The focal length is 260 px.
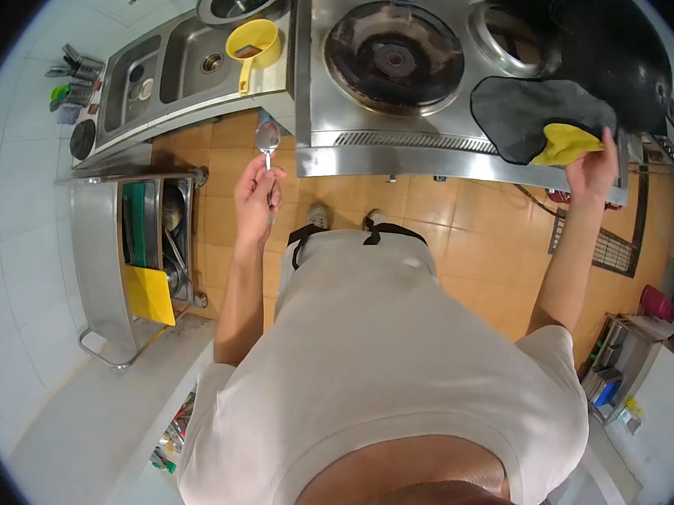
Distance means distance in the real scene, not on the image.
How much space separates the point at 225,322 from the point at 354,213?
1145 mm

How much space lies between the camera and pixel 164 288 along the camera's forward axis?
1058mm

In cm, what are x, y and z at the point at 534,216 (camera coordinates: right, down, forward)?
(133.9, -26.7, 138.5)

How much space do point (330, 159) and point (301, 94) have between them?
203mm

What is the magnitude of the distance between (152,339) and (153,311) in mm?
154

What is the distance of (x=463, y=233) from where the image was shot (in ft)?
4.824

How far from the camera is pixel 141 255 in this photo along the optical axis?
40.33 inches

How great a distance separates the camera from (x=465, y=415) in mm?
140

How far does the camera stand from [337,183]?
1.357m

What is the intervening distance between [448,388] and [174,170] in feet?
6.125

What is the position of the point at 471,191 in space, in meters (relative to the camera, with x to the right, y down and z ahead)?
(0.800, -0.376, 1.374)

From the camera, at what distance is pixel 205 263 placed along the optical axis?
5.225ft

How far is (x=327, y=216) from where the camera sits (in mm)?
1434

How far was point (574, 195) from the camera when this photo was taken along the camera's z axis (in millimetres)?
260

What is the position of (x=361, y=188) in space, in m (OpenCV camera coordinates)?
(0.132, -0.347, 1.382)

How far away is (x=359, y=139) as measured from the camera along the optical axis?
2.127 ft

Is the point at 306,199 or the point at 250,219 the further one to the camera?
the point at 306,199

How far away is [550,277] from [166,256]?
169.5cm

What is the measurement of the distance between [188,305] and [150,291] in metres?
0.332
